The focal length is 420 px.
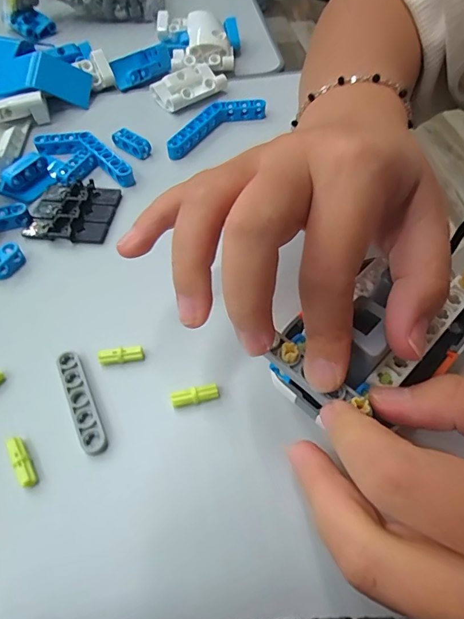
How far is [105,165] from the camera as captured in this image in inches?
10.18

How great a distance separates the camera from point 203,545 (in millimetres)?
150

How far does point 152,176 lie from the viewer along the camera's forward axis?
0.27m

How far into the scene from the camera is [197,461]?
0.548ft

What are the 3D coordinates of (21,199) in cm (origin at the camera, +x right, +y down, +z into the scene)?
(-12.9, -6.8, 24.6)

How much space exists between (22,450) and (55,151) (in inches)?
8.03

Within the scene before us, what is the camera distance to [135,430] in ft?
0.57

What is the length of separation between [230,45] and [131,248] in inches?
10.37

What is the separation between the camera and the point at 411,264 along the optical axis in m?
0.15

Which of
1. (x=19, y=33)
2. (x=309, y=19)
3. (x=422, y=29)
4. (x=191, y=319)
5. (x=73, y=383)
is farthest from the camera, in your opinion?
(x=309, y=19)

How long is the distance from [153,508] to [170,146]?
21.4cm

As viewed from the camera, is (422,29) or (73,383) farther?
(422,29)

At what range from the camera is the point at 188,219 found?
138mm

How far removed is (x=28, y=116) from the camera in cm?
28.7

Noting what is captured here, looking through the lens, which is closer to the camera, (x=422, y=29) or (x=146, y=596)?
(x=146, y=596)

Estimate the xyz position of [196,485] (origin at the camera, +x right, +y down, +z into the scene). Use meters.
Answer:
(-0.014, 0.068, 0.162)

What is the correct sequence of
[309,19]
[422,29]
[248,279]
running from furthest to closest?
1. [309,19]
2. [422,29]
3. [248,279]

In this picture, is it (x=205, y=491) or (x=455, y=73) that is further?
(x=455, y=73)

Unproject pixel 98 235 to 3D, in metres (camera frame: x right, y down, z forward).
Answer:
(-0.077, -0.042, 0.233)

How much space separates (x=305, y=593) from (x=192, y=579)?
0.04 meters

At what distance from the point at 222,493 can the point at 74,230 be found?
6.27 inches

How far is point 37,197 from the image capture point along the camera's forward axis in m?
0.25

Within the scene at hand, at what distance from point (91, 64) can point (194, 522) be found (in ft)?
1.10
